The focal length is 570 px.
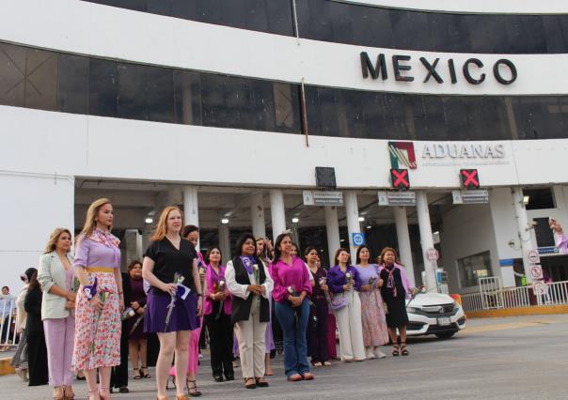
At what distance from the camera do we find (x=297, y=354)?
23.9 ft

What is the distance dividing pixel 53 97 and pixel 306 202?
9103 mm

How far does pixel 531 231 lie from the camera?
2436 cm

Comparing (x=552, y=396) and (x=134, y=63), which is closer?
(x=552, y=396)

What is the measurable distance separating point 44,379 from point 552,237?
22.8 meters

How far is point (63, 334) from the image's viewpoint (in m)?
6.08

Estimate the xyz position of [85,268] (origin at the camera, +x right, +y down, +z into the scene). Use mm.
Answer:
(-1877, 643, 5352)

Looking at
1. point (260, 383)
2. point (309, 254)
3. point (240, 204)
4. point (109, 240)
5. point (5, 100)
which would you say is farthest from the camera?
point (240, 204)

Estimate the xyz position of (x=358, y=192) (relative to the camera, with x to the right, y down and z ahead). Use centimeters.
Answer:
(294, -28, 2233)

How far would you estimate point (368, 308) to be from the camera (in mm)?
10102

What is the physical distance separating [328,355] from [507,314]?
13.9 meters

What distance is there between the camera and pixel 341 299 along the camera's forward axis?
9.66 metres

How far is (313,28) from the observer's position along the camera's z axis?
21984 mm

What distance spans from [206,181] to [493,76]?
13.5 m

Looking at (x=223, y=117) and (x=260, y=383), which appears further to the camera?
(x=223, y=117)

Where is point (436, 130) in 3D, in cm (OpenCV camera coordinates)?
(622, -285, 2309)

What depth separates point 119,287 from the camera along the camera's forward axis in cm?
559

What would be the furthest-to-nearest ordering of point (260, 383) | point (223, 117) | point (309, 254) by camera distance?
1. point (223, 117)
2. point (309, 254)
3. point (260, 383)

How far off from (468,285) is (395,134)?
9.81m

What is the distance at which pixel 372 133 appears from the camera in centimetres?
2205

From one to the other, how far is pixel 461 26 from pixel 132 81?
48.1ft

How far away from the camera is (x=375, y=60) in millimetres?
22781

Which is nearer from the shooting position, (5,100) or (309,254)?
(309,254)
